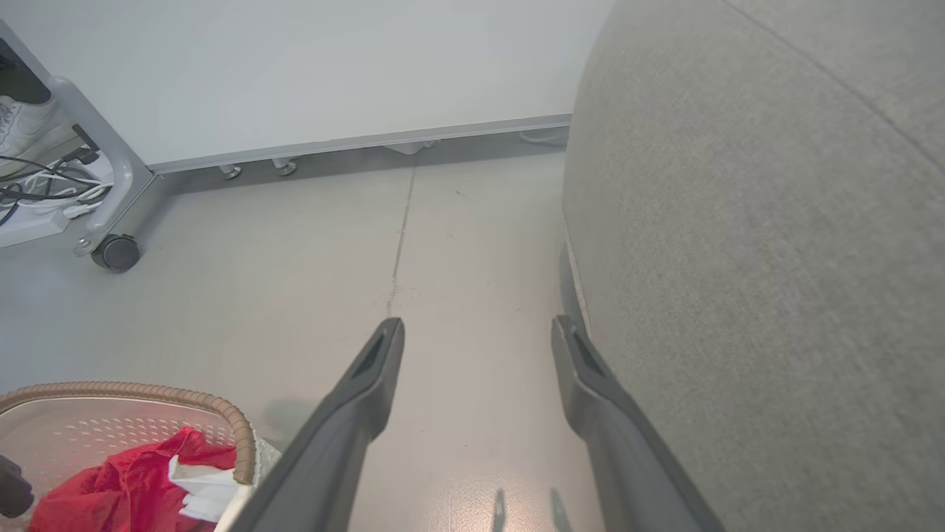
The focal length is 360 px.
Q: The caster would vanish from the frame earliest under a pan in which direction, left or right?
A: Right
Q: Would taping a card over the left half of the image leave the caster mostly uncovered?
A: No
